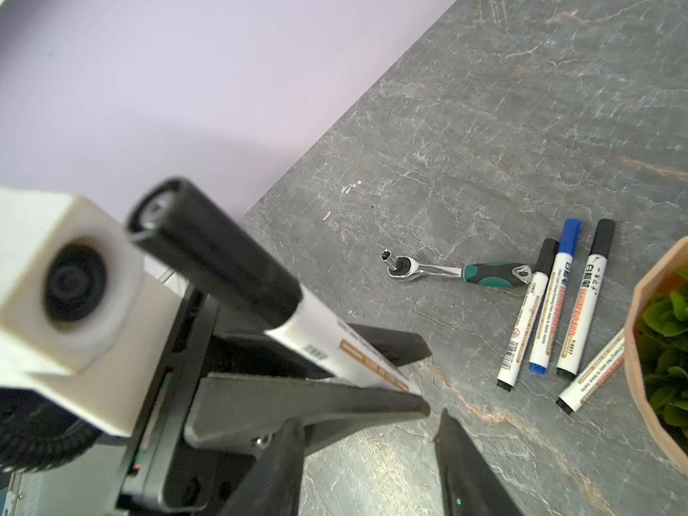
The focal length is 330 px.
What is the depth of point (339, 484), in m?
0.33
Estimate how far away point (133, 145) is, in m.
0.51
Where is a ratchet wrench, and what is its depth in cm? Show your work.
Pixel: (498, 274)
Edges: (387, 264), (529, 279)
Apparent span = sqrt((529 - 387)**2 + (279 - 264)**2) = 143 px
Real span ~ 14.7 cm
Depth = focal length * real span / apparent span = 330 * 14.7 / 143 = 33.9 cm
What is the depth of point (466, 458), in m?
0.07
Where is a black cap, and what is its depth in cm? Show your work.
Pixel: (604, 230)
Edges: (599, 254), (607, 219)
Apparent span = sqrt((607 - 599)**2 + (254 - 219)**2) = 36 px
Real span ~ 3.2 cm
Depth = focal length * real span / apparent span = 330 * 3.2 / 36 = 29.3 cm
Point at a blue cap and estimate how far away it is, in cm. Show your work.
Pixel: (572, 226)
Edges: (565, 252), (574, 218)
Apparent span = sqrt((574 - 565)**2 + (252 - 218)**2) = 35 px
Real span ~ 3.3 cm
Depth = focal length * real span / apparent span = 330 * 3.3 / 35 = 31.1 cm
